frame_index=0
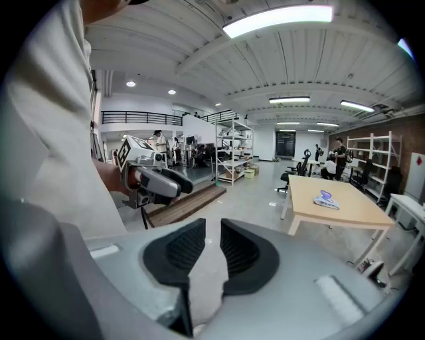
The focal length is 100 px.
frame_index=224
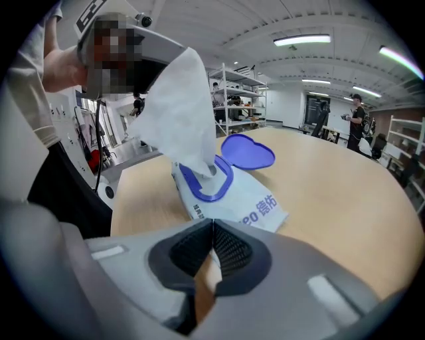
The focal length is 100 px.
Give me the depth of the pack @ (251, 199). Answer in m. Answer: 0.14
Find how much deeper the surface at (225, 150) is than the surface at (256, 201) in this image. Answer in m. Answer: 0.08
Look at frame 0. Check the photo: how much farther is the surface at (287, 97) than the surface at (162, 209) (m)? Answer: 0.42
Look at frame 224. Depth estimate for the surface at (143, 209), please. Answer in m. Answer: 0.16
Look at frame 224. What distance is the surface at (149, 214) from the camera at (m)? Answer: 0.15
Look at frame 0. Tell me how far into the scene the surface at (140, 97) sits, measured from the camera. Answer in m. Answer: 5.31
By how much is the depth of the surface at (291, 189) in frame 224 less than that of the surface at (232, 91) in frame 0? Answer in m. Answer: 2.59
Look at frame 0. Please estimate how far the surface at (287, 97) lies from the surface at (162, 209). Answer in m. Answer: 4.21
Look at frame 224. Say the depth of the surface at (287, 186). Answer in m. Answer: 0.18
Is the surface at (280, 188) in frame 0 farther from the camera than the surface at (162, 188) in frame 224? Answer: Yes.
